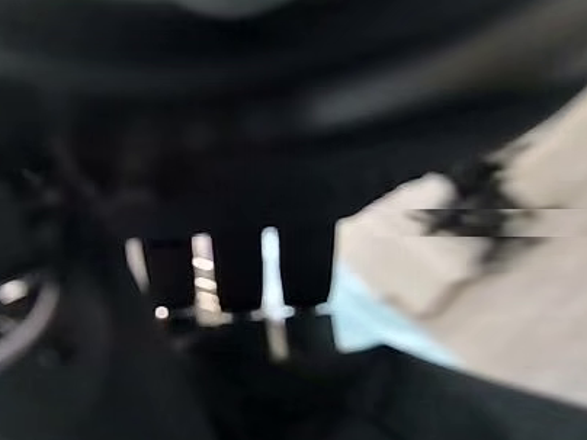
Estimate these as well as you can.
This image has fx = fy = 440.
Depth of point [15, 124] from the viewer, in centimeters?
4.6 cm
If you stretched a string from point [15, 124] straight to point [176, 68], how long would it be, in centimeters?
1.9 cm
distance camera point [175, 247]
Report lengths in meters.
0.106 m
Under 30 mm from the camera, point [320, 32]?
no
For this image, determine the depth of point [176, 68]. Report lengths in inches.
1.9 in
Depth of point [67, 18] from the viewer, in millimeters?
42 mm
